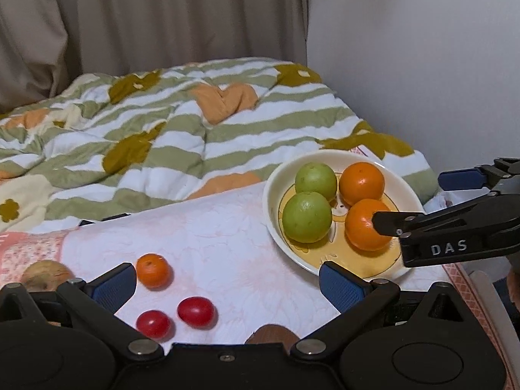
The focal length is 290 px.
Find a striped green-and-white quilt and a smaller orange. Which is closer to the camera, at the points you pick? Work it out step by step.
Striped green-and-white quilt: at (138, 142), depth ~ 73.2 cm
Smaller orange: at (153, 269), depth ~ 27.3 cm
Depths: 27.3 < 73.2
Answer: smaller orange
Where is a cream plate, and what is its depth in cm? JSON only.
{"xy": [385, 264], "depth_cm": 27.8}
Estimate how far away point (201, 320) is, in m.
0.243
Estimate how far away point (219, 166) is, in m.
0.696
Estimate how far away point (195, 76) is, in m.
1.064
